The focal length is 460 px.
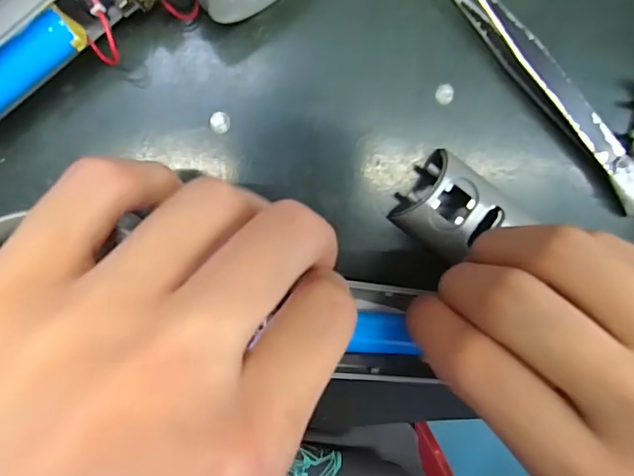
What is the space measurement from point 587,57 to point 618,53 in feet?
0.04

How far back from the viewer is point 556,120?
0.18 m

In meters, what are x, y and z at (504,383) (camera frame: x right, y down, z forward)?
(0.047, 0.036, 0.117)

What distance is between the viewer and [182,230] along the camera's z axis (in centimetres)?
9.9

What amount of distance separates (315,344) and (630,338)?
0.254 ft

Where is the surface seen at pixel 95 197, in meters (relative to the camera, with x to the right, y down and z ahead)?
(-0.048, -0.009, 0.098)

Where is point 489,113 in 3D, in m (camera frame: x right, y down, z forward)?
(0.072, -0.052, 0.191)

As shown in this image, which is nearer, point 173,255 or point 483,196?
point 173,255

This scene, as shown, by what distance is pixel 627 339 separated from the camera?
113 mm

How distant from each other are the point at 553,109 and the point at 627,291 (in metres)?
0.09

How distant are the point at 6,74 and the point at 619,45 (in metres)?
0.22

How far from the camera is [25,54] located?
0.13 m

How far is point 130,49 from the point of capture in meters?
0.16

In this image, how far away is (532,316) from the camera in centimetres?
11.3

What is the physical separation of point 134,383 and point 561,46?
189mm

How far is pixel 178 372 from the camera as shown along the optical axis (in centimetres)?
8.2

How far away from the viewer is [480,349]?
12.2cm

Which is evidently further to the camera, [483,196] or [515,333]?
[483,196]

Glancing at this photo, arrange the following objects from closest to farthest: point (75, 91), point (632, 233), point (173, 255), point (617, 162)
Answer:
point (173, 255), point (75, 91), point (617, 162), point (632, 233)

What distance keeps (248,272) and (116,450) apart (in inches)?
1.50

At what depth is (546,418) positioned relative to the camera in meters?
0.11

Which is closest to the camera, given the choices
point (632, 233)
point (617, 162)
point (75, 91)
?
point (75, 91)
